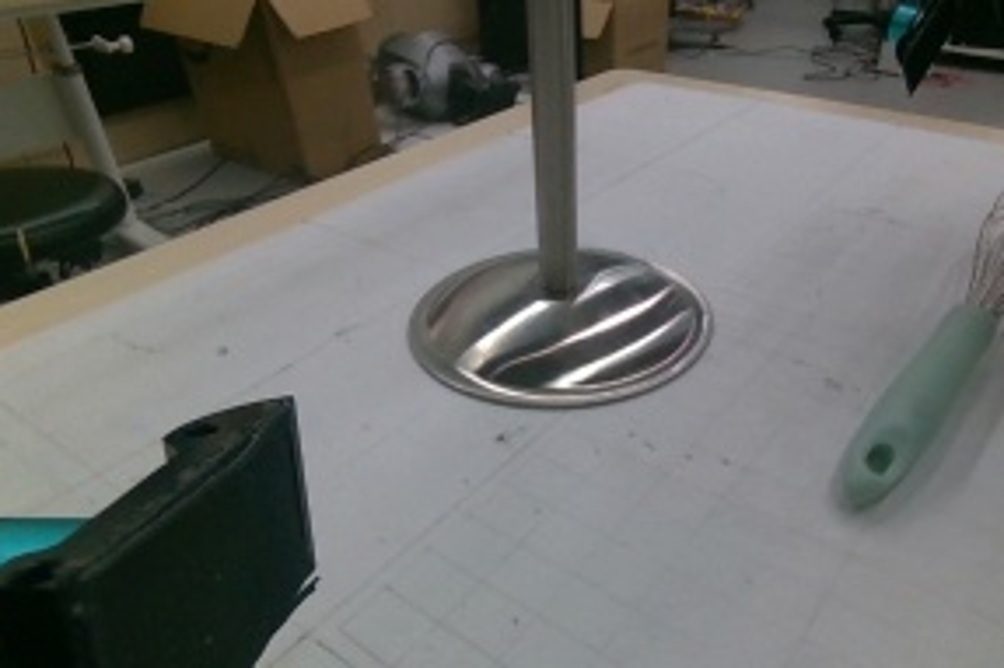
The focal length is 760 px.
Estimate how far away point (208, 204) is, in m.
1.985
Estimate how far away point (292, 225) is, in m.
0.474
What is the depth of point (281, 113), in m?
2.005
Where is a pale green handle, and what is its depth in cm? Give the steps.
Pixel: (890, 438)
Edge pixels: (888, 388), (938, 421)
Apparent span = √((938 − 888)² + (421 − 388)²) = 60 px
Real span ≈ 2.1 cm
Distance = focal length × real span ÷ apparent span = 760 × 2.1 ÷ 60 = 26.6 cm
